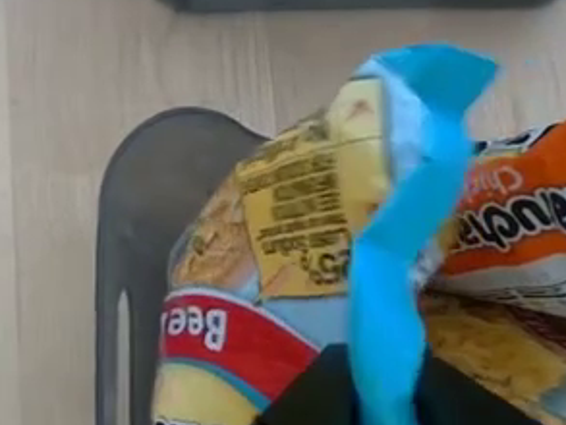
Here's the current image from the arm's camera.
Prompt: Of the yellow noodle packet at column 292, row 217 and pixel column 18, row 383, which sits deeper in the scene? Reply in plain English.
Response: Pixel column 18, row 383 is more distant.

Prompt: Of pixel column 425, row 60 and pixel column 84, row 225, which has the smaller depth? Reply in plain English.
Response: The nearer one is pixel column 425, row 60.

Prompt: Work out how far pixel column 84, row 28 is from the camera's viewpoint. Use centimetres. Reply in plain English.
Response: Roughly 24.1 centimetres from the viewpoint.

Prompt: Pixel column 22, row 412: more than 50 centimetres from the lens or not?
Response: no

